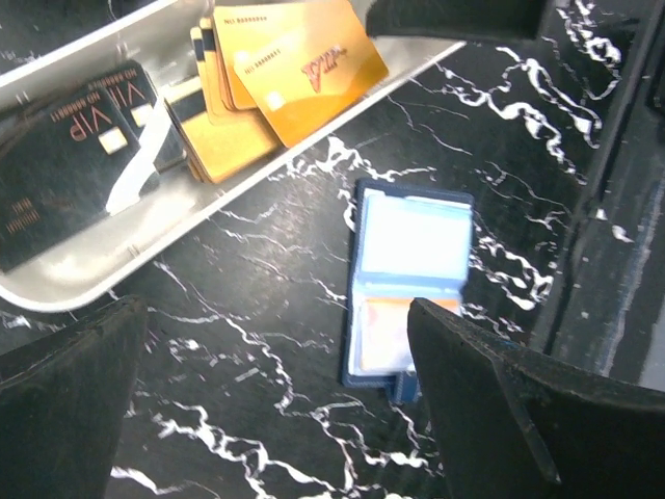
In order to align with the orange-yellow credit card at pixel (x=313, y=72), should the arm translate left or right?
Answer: Right
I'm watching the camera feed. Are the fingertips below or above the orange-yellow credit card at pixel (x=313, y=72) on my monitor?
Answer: Below
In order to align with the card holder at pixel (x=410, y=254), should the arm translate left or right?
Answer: Right
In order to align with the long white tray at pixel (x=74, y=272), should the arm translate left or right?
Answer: Left
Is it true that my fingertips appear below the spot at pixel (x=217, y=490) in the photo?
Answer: No
